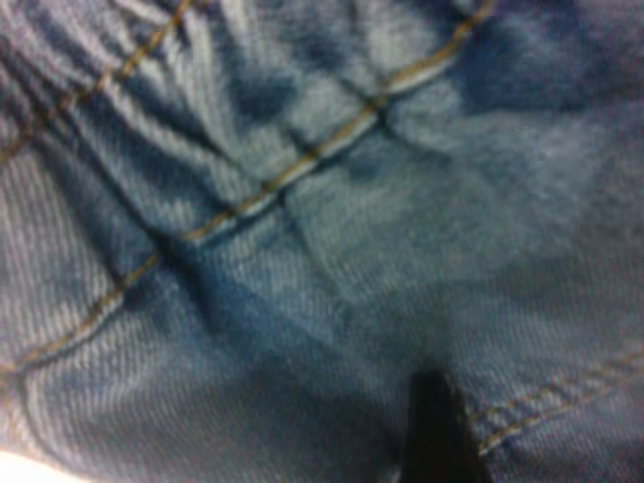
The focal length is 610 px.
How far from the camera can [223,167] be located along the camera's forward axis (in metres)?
0.12

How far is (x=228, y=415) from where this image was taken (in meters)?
0.14

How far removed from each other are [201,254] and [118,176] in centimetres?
2.3

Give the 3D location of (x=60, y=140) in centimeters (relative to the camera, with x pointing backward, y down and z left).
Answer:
(-12.5, -2.2, 5.2)

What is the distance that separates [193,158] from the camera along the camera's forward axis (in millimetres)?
124

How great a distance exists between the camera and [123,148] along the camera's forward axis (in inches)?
4.88

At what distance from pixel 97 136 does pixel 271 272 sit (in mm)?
45

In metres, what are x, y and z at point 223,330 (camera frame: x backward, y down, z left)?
(-0.137, 0.019, 0.021)

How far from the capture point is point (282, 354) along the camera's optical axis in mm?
139

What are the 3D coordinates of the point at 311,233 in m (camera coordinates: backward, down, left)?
(-0.128, -0.003, 0.001)

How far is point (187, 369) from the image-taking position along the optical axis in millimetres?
139

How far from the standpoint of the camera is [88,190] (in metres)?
0.13

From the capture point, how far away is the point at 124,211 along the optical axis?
0.13 meters

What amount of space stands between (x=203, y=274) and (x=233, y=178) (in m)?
0.02

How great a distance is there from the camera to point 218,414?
0.14 metres

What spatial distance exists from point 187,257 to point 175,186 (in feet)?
0.05

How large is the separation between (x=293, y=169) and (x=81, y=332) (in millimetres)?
60
